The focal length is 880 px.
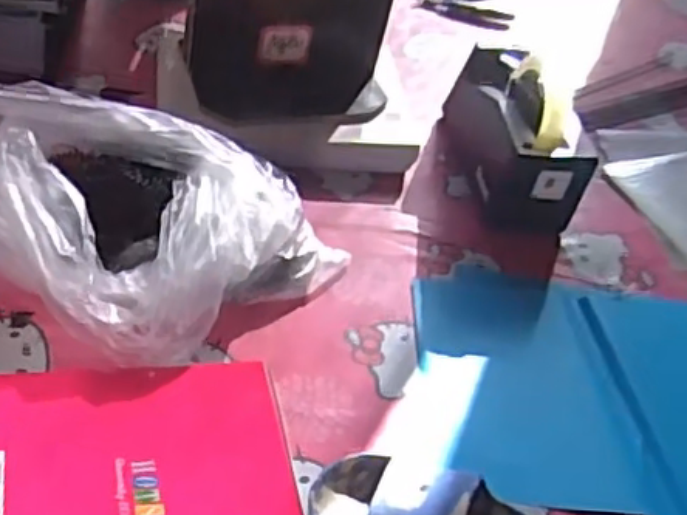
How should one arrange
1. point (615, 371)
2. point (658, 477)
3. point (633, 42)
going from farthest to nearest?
point (633, 42), point (615, 371), point (658, 477)

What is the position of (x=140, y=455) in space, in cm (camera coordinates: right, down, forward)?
(-13.8, 13.4, 57.7)

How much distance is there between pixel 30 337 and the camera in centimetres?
66.4

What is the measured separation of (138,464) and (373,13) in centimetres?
55.5

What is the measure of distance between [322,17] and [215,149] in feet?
0.850

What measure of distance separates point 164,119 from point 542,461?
39.9 centimetres

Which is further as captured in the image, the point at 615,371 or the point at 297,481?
the point at 615,371

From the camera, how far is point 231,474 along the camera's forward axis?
1.894ft

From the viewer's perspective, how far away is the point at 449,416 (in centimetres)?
69.8

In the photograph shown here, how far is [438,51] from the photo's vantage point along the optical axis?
1.123 meters

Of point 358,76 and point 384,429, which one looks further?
point 358,76

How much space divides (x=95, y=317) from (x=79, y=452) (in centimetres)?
10.8

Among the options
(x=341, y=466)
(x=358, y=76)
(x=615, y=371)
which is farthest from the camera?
(x=358, y=76)

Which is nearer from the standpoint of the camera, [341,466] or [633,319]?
[341,466]

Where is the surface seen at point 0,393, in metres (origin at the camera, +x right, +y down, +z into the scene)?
(-0.242, 0.096, 0.589)

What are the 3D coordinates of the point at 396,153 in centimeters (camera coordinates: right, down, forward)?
(4.9, -10.4, 92.5)

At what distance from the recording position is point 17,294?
68.6 cm

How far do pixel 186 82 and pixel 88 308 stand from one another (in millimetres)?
358

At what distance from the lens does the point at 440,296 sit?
79.4cm

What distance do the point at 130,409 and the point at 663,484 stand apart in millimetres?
387

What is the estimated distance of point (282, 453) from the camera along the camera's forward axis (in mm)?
601

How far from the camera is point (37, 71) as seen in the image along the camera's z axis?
2.962 ft

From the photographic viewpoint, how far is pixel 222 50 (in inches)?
35.42
